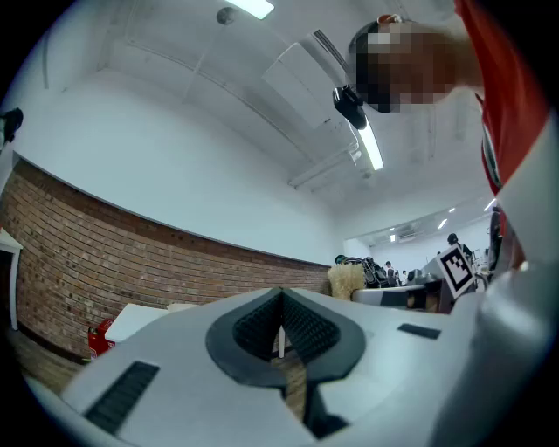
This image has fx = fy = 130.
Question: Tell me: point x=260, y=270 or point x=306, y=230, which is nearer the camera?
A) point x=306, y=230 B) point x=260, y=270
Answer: B

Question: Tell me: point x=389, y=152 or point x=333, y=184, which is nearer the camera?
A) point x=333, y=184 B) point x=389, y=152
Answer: B

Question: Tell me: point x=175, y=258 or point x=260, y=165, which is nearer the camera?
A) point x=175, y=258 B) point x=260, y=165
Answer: A

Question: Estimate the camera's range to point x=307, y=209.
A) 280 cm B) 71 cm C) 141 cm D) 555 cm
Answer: A

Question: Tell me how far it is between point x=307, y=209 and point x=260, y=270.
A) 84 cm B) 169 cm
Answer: B

